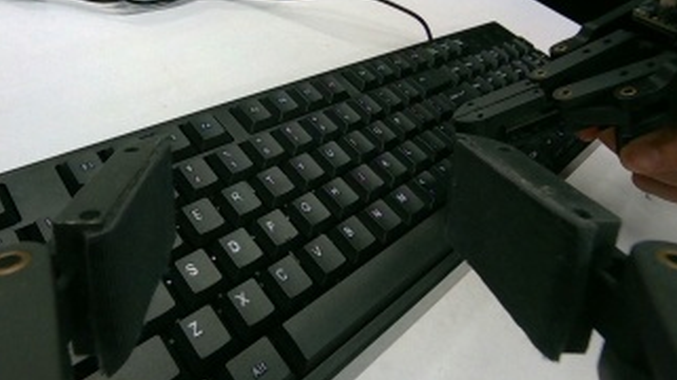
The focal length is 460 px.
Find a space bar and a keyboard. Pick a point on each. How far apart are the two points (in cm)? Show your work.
Space bar: at (327, 321), depth ≈ 16.4 cm
Keyboard: at (311, 254), depth ≈ 18.0 cm
Offset in the image plane ≈ 2.1 cm
Depth offset = 18.0 - 16.4 = 1.6 cm
Distance = √(offset in the image plane² + depth offset²) = √(2.1² + 1.6²) = 2.6 cm
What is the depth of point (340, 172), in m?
0.22
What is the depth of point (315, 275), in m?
0.18
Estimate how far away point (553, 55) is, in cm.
23.0
